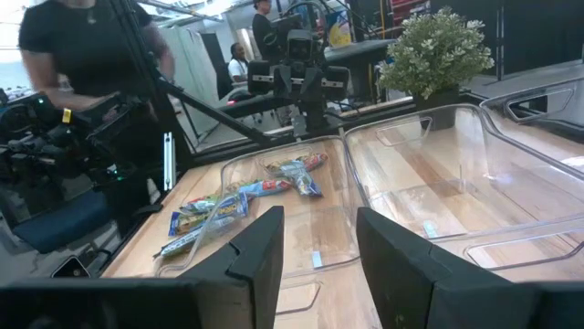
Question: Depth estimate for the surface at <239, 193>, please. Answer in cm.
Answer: About 55 centimeters from the camera.

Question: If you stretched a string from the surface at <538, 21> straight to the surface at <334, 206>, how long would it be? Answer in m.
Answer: They're about 3.63 meters apart.

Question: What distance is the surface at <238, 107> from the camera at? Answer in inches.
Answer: Close to 45 inches.

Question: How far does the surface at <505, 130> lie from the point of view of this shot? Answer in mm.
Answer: Looks like 541 millimeters.

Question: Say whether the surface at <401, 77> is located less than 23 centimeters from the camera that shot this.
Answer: Nope

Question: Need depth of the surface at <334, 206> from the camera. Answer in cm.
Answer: Depth: 44 centimeters.

